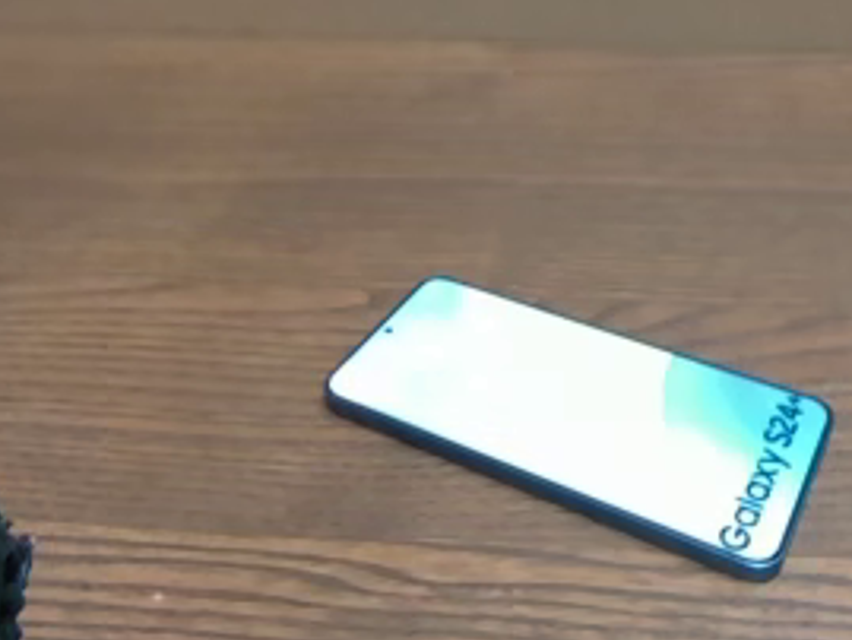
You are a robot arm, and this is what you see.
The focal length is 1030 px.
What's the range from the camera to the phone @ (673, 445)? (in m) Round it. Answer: 0.33 meters
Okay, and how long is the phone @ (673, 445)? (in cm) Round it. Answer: 16 centimeters
